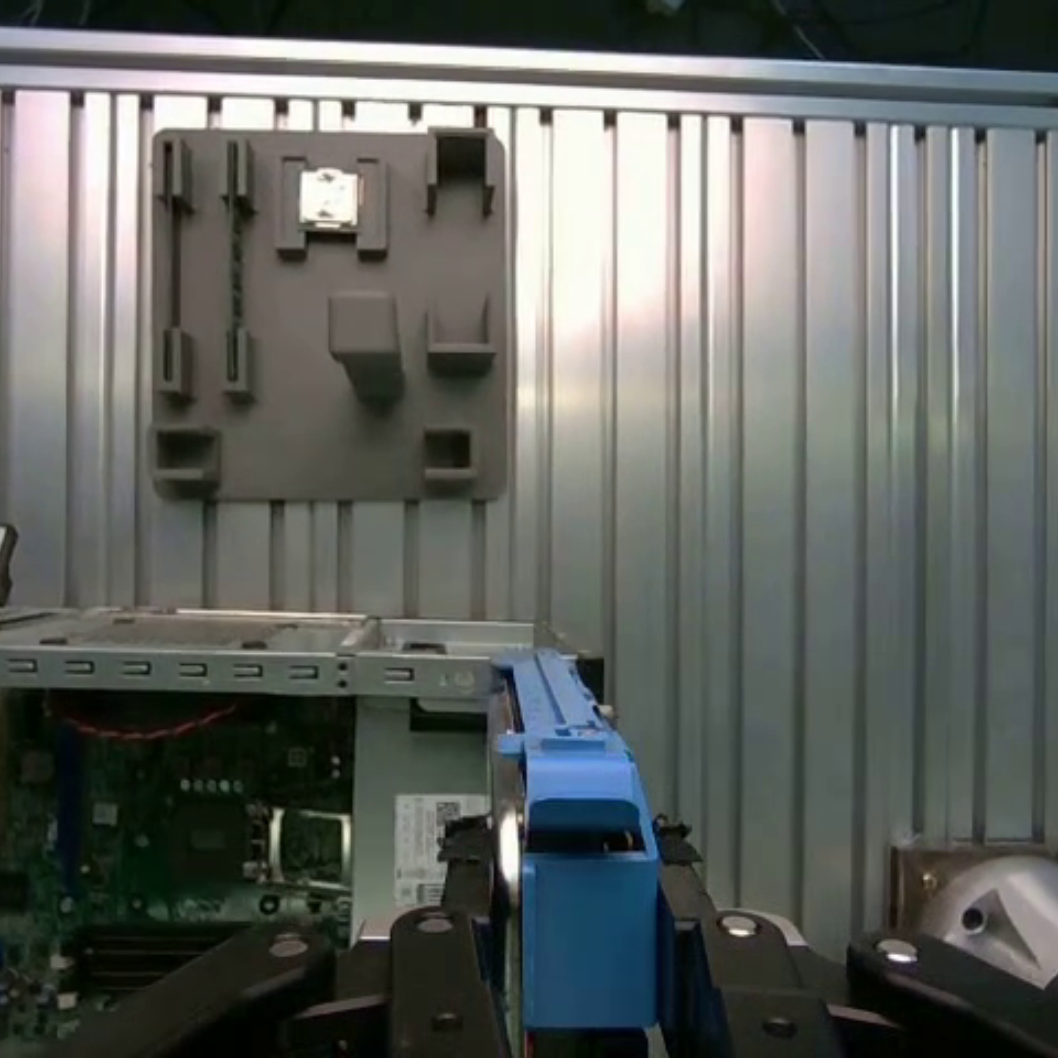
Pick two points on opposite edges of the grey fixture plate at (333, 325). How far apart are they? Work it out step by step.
True size ~ 21.4 cm
Edge pixels: (330, 133), (330, 499)
Size in pixels = 499 - 133 = 366 px
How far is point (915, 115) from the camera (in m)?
0.542
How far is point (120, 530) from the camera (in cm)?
51.0
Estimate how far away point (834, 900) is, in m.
0.536
